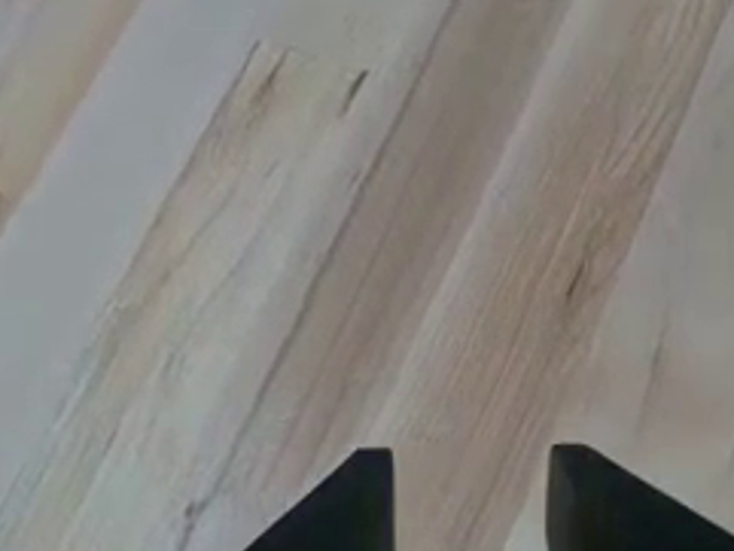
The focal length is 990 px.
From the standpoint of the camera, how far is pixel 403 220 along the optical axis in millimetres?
284

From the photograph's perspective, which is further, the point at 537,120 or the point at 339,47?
the point at 339,47

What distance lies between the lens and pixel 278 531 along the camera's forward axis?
8.2cm

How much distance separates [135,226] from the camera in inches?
11.71

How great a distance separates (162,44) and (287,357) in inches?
4.59

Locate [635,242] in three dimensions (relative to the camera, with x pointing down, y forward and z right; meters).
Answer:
(-0.009, 0.271, 0.074)

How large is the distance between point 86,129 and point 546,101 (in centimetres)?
14.2

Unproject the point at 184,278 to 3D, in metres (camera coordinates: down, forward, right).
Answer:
(0.001, 0.288, -0.053)

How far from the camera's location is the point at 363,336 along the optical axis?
0.273 m

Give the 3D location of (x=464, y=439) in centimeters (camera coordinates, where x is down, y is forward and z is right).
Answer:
(4.3, 25.7, 2.6)

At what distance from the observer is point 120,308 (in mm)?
288

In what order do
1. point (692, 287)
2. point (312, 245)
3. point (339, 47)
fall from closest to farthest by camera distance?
point (692, 287) < point (312, 245) < point (339, 47)

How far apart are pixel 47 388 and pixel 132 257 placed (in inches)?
1.77

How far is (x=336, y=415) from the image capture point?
266mm

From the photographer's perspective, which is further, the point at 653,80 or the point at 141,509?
the point at 653,80

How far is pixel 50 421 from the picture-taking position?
0.912 ft

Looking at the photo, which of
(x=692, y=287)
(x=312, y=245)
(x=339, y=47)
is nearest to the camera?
(x=692, y=287)

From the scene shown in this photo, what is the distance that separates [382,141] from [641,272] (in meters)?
0.085

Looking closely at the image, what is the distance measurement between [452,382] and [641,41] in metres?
0.119

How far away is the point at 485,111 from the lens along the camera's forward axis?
0.294 meters

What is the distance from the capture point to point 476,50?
30.2cm

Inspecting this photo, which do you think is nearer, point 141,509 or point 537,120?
point 141,509

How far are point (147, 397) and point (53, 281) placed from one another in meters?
0.049
